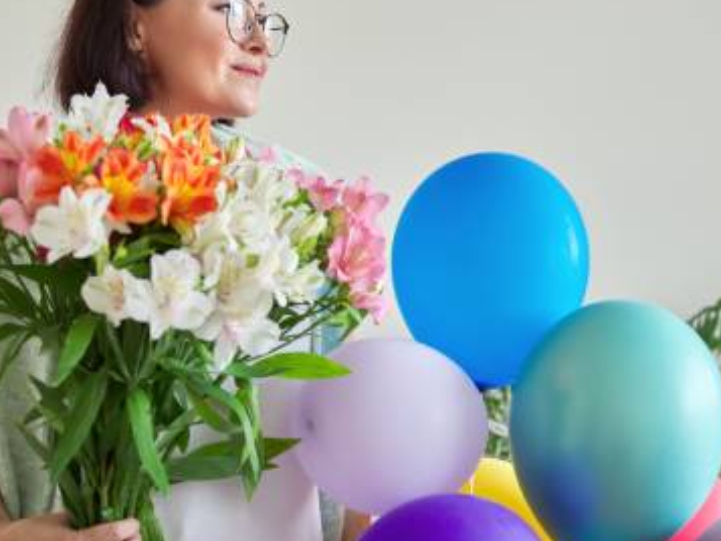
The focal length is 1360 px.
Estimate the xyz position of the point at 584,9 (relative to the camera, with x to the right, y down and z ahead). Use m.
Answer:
(0.57, -0.67, 3.46)

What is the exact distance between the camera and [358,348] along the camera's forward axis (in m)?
1.25

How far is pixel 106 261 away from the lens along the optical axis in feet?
3.05

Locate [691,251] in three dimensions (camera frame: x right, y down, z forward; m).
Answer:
(0.85, -0.05, 3.48)

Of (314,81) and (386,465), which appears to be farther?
(314,81)

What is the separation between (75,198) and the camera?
907 mm

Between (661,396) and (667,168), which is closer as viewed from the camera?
(661,396)

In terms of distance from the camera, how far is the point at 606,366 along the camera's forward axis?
1192mm

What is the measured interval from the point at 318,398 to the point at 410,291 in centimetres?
22

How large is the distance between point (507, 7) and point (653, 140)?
0.50 m

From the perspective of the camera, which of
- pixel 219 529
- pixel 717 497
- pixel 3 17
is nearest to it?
pixel 219 529

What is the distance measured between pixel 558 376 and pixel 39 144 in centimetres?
51

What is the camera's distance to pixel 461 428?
1.26 metres

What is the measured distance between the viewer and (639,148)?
3.46 m

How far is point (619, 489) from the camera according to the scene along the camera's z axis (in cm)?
119

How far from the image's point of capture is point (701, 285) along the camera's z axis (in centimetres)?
347

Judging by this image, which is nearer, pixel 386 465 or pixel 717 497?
pixel 386 465

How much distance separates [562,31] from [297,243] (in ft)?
8.44

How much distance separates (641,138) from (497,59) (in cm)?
42

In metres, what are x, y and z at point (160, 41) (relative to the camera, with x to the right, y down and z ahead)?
(-0.20, -0.23, 1.37)

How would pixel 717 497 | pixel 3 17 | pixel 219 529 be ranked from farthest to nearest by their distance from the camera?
pixel 3 17
pixel 717 497
pixel 219 529

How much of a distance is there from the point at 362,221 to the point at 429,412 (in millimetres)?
239

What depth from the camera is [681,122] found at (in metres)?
3.48
